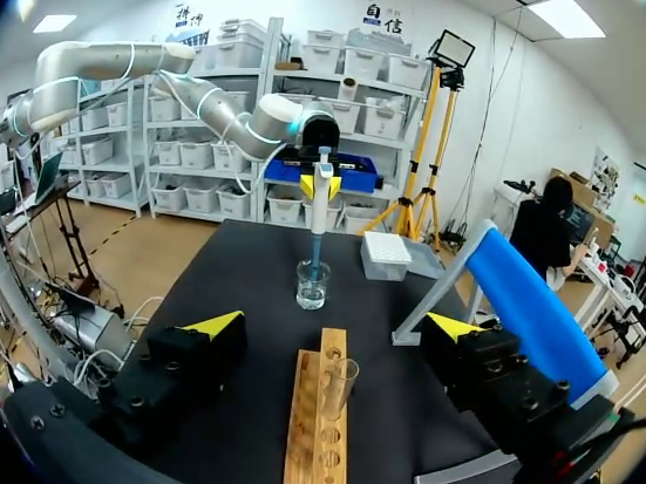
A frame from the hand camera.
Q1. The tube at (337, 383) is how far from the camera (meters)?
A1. 0.18 m.

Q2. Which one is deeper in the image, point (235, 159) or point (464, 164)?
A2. Point (464, 164).

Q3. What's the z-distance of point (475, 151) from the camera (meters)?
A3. 2.06 m.

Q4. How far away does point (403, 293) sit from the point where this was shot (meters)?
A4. 0.56 m.

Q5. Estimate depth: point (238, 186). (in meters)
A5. 2.17 m.

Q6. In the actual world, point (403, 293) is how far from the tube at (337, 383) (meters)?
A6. 0.42 m.

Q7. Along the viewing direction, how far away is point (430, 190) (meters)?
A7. 1.87 m.

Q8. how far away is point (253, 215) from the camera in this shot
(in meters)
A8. 2.01 m.

